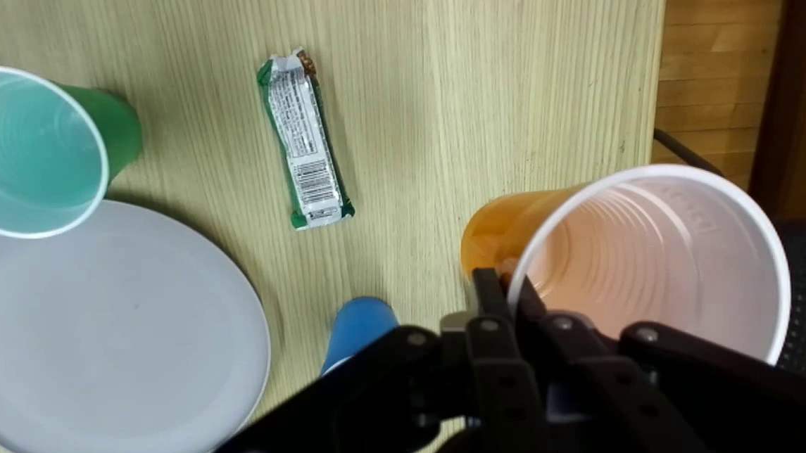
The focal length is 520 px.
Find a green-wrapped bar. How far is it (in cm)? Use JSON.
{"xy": [305, 141], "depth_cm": 38.9}
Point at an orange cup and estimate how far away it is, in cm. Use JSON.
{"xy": [654, 261], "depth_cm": 19.6}
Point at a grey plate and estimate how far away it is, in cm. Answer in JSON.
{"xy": [112, 337], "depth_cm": 44.5}
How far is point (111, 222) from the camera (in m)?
0.411
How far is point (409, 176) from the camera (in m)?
0.437
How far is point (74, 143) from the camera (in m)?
0.374
